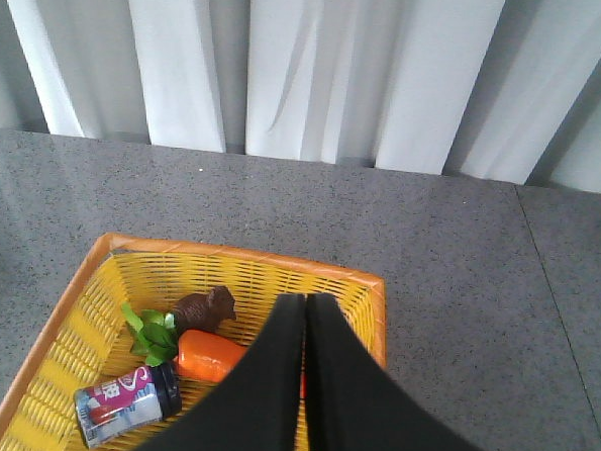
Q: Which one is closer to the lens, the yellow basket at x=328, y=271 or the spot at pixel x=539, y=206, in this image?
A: The yellow basket at x=328, y=271 is closest.
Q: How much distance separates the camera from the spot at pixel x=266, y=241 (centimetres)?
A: 59.9cm.
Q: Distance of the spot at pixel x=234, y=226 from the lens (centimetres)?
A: Roughly 61.1cm.
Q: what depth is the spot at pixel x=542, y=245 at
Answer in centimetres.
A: Roughly 63.8cm.
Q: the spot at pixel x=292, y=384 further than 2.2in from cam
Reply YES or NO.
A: YES
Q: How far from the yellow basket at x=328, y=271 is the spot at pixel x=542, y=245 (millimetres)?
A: Around 314mm, point to point.
